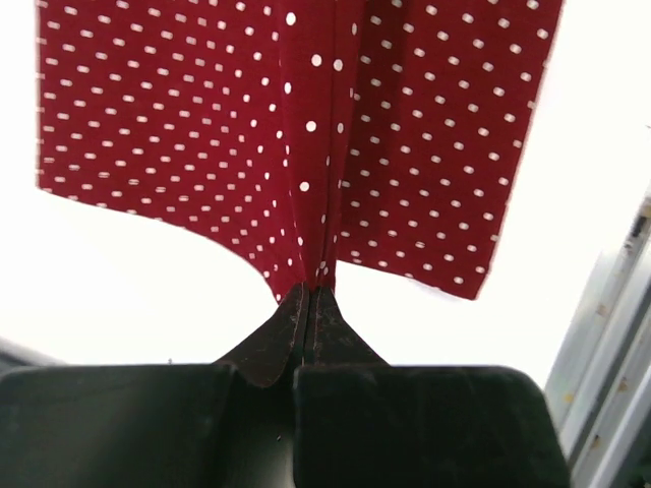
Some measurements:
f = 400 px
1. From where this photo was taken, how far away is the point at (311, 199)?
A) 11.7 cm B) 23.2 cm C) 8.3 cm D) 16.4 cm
D) 16.4 cm
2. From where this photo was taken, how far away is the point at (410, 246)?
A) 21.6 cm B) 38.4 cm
A) 21.6 cm
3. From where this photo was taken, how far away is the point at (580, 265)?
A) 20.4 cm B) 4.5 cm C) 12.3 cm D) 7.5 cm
A) 20.4 cm
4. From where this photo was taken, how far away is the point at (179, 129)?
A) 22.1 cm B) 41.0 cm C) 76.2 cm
A) 22.1 cm
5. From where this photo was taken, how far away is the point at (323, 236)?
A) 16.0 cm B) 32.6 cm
A) 16.0 cm
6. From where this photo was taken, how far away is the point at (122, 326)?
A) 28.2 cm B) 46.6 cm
A) 28.2 cm
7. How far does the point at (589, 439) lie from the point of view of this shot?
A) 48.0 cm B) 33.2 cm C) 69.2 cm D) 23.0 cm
D) 23.0 cm
